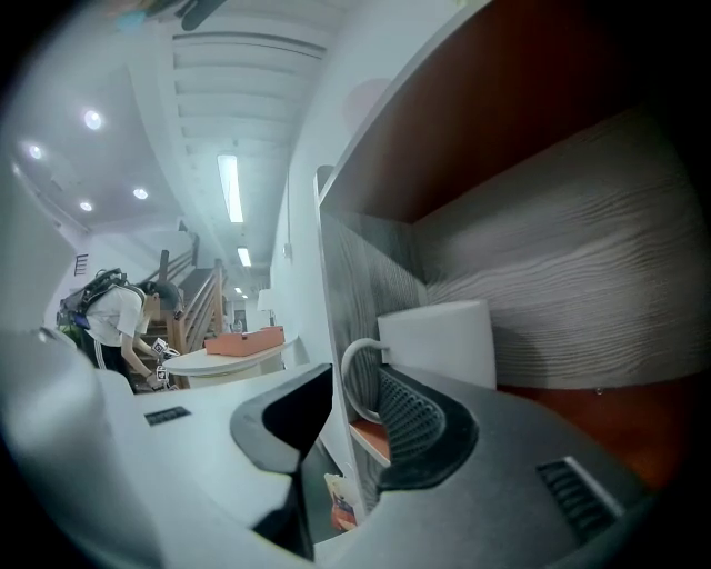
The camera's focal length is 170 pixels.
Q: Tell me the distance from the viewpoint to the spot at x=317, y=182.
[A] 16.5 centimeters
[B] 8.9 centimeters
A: A
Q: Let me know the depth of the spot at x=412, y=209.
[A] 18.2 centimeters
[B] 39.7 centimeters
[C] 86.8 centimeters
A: A
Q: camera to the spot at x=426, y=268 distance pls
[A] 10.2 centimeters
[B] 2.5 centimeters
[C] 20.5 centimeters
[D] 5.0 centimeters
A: C
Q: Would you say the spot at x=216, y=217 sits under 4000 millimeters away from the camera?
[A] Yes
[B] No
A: A
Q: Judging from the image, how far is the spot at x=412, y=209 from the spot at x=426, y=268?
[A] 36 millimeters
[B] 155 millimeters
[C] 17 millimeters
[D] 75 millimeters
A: D
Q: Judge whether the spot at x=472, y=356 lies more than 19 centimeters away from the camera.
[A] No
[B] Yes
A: A
